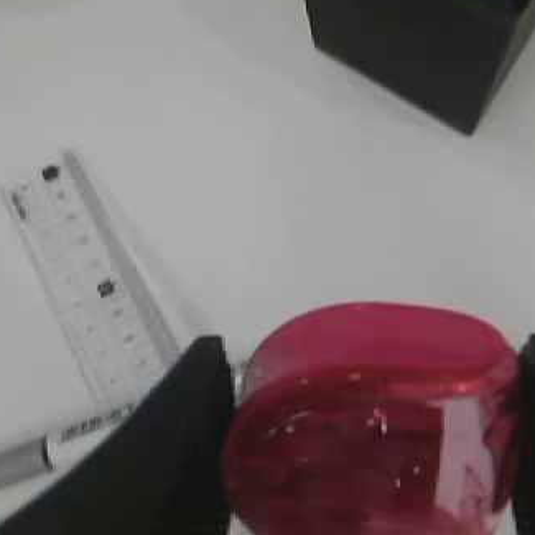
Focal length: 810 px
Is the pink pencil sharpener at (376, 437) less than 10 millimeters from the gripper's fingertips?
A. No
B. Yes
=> A. No
